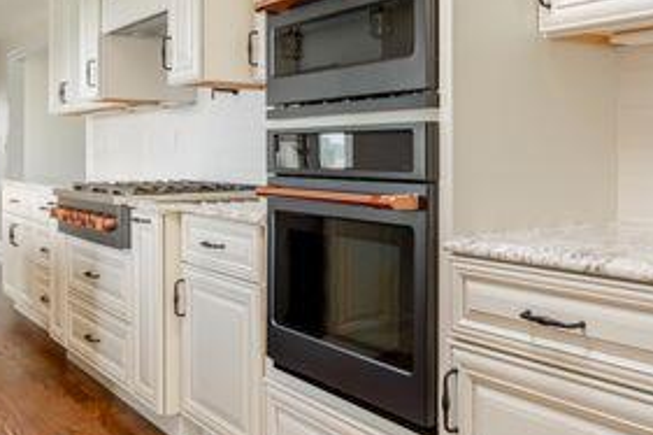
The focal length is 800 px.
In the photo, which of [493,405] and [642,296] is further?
[493,405]

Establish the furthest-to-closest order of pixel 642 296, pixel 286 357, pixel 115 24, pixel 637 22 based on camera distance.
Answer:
1. pixel 115 24
2. pixel 286 357
3. pixel 637 22
4. pixel 642 296

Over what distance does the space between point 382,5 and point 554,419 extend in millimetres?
1018

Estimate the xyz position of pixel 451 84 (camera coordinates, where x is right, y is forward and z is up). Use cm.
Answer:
(28, 175, 30)

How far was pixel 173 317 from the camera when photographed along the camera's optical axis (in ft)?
10.0

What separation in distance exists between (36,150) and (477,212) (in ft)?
20.7

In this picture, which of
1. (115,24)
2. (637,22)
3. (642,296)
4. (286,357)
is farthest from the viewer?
(115,24)

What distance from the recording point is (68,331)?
4115 millimetres

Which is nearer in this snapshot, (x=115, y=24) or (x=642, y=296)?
(x=642, y=296)

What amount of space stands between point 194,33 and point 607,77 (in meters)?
1.72

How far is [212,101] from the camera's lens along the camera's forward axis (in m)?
4.08

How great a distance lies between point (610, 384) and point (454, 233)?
1.59 feet

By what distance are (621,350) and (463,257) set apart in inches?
16.7

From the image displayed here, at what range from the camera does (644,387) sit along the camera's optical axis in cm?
139

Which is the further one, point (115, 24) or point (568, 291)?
point (115, 24)

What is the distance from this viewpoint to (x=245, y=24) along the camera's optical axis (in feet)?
10.6

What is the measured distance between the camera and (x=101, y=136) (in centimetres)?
577

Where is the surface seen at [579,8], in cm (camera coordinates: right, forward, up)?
(58, 178, 48)

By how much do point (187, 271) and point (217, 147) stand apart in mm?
1222

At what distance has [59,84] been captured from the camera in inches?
214

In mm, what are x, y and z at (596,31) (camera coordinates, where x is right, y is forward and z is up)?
(631, 1808, 435)

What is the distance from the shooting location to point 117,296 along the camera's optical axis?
3458 mm

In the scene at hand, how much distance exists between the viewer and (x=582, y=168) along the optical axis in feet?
6.63
